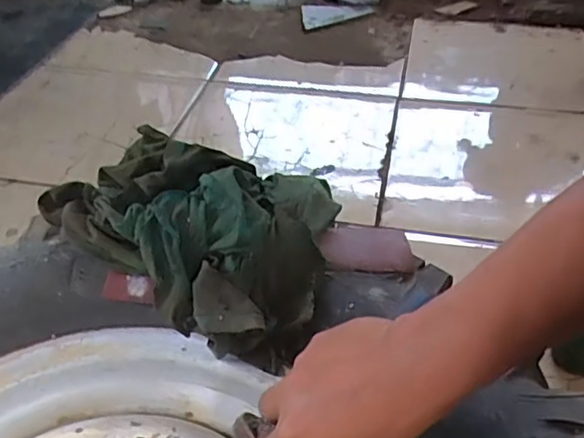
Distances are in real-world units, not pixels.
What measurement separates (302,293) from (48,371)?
0.231m

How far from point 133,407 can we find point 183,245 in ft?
0.498

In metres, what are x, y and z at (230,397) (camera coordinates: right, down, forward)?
(-0.054, 0.157, 0.528)

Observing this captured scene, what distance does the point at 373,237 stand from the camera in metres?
0.578

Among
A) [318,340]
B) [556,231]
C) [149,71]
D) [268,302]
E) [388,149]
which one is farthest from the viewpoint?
[149,71]

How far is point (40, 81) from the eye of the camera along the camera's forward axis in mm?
1212

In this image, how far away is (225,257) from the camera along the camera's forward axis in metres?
0.512

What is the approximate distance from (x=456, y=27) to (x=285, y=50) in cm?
42.3

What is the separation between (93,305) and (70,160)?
0.567m

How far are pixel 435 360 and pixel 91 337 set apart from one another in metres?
0.331

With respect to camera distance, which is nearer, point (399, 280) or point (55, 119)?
point (399, 280)

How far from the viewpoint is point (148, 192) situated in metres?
0.570

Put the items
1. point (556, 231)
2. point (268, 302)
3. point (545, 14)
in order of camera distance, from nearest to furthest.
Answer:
1. point (556, 231)
2. point (268, 302)
3. point (545, 14)

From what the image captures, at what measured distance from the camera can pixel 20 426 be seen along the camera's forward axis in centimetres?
51.0

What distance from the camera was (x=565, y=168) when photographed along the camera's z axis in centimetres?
100.4

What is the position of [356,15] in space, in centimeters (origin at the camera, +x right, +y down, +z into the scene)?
(15.8, -49.9, 147.9)

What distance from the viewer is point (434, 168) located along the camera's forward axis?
1.049m

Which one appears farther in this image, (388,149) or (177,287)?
(388,149)

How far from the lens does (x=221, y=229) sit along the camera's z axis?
20.45 inches

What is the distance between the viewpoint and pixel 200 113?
1128 mm

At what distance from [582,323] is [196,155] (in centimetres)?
35.6

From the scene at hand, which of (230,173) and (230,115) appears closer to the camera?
(230,173)

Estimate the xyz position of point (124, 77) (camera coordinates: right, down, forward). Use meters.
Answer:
(-0.348, -0.295, 1.253)
